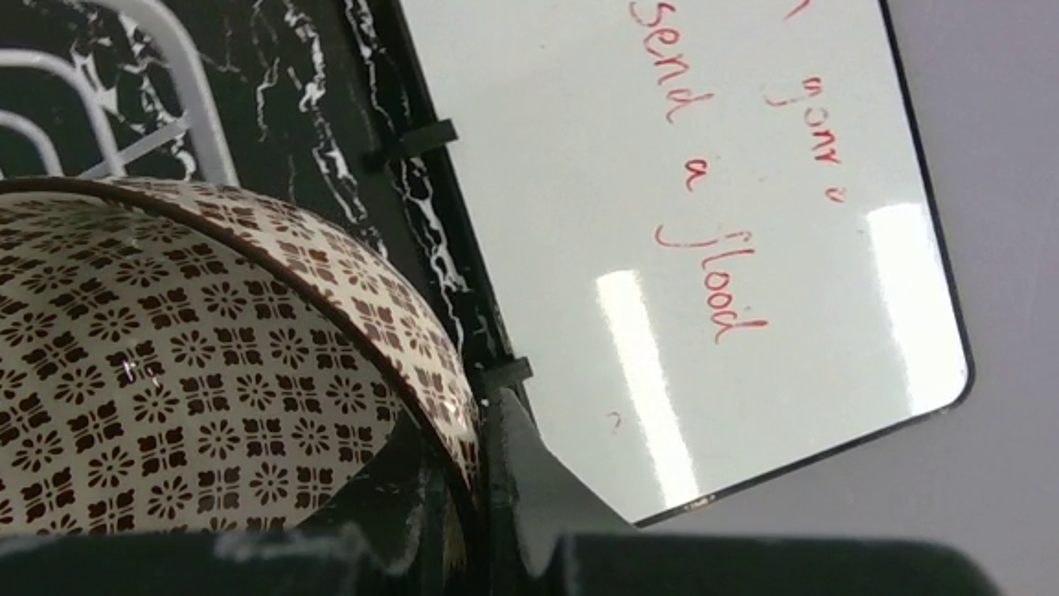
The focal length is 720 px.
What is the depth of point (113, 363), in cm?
15.5
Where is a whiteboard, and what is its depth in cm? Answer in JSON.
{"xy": [651, 45], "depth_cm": 43.1}
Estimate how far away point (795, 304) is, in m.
0.456
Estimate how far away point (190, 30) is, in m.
0.325
